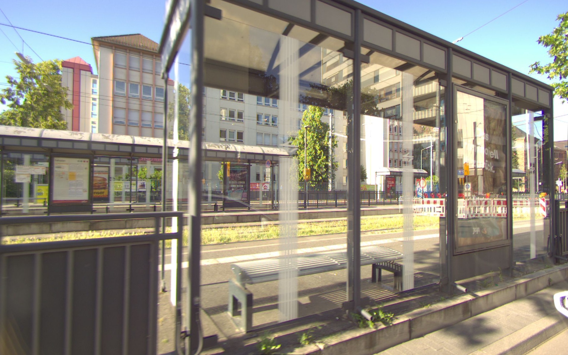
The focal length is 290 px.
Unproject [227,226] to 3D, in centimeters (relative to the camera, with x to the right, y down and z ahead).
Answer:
(-216, 164, 1062)

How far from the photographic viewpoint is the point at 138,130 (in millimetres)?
35161

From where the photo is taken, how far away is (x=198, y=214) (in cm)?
1131

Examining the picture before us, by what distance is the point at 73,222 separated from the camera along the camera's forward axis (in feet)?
30.1

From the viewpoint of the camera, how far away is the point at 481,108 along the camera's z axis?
3.64m

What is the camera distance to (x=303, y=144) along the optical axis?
145 feet

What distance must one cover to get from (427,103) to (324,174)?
3761 cm

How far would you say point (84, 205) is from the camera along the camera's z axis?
11724mm

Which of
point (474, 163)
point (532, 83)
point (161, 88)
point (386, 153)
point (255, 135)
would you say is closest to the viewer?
point (161, 88)

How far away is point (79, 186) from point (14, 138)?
276 centimetres

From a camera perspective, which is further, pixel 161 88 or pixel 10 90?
pixel 10 90

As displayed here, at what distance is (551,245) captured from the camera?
4.61 metres

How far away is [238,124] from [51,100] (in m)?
23.9

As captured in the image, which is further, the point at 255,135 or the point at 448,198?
the point at 255,135

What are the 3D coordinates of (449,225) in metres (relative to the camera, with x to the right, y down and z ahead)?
(1.83, 0.49, 3.26)

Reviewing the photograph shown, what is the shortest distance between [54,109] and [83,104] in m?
6.39

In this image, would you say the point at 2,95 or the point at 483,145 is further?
the point at 2,95

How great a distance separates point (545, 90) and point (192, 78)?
5.38 m

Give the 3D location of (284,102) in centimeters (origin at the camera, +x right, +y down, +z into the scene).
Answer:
(-1, -56, 220)

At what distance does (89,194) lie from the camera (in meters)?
11.8

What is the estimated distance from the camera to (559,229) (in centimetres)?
477

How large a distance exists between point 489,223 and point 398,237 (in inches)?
105

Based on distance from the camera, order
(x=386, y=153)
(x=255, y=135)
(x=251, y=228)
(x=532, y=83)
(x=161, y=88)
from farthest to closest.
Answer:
1. (x=386, y=153)
2. (x=255, y=135)
3. (x=251, y=228)
4. (x=532, y=83)
5. (x=161, y=88)
